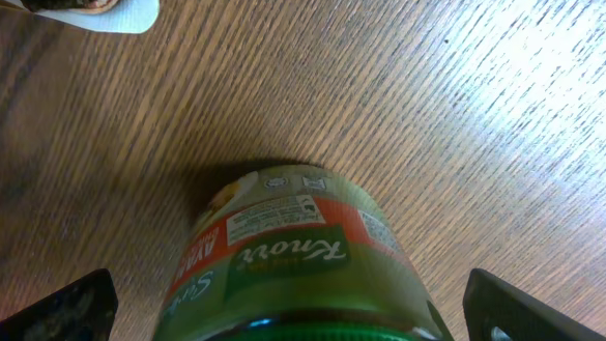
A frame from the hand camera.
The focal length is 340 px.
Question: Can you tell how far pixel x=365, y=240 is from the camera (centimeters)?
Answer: roughly 7.2cm

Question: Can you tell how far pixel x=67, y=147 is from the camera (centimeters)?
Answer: roughly 9.8cm

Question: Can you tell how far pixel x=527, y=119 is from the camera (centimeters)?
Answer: roughly 10.7cm

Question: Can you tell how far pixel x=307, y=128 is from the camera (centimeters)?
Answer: roughly 10.2cm

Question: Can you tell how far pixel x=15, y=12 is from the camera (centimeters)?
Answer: roughly 8.2cm

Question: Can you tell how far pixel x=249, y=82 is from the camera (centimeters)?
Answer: roughly 9.5cm

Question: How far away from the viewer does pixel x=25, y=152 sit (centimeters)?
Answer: roughly 9.7cm

